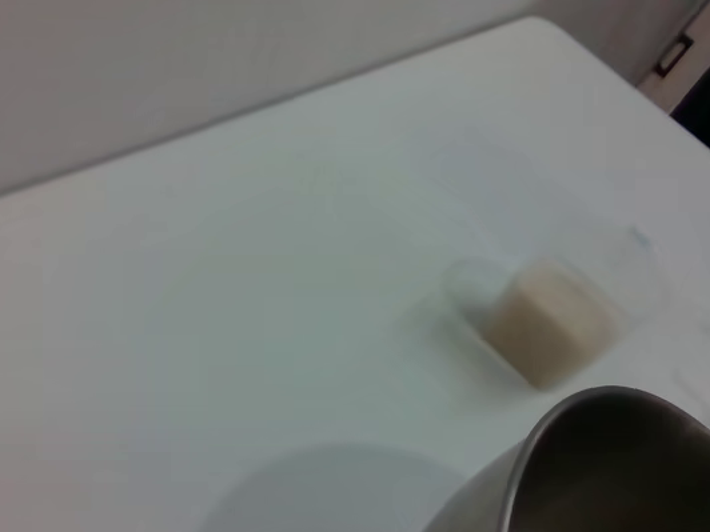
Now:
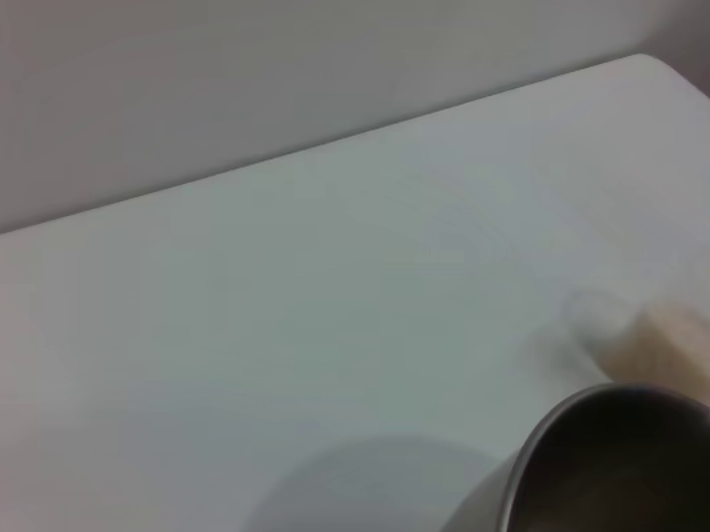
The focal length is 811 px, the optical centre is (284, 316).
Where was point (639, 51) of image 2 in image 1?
[532, 13]
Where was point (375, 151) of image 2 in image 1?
[265, 129]
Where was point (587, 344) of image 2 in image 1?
[468, 314]
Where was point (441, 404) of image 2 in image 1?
[324, 381]
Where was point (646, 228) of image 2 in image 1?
[530, 195]
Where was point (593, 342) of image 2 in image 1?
[473, 311]
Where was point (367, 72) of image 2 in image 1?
[249, 52]
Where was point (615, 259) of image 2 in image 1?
[499, 228]
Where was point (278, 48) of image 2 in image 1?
[150, 35]
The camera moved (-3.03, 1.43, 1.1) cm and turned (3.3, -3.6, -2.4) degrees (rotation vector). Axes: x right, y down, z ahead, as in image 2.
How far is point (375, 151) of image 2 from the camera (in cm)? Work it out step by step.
In image 1: (265, 129)
Lens distortion: small
With the camera's turn undone = (265, 129) rotated by (-3.3, 3.6, 2.4) degrees = (323, 178)
Shift in x = 323 − 375 = -52 px
Pixels from centre = 323 − 284 = 39 px
Depth = (focal length × move right − pixels from centre × move ahead) ÷ shift = (811 × (-3.03) − 39 × 1.1) ÷ (-52) = (-2457.33 − 42.9) ÷ (-52) = -2500.23 ÷ (-52) = 48.1 cm
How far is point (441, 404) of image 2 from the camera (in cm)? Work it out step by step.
In image 1: (324, 381)
Lens distortion: small
With the camera's turn undone = (324, 381) rotated by (-3.3, 3.6, 2.4) degrees = (372, 431)
Shift in x = 372 − 441 = -69 px
Pixels from centre = 372 − 284 = 88 px
Depth = (focal length × move right − pixels from centre × move ahead) ÷ shift = (811 × (-3.03) − 88 × 1.1) ÷ (-69) = (-2457.33 − 96.8) ÷ (-69) = -2554.13 ÷ (-69) = 37.0 cm
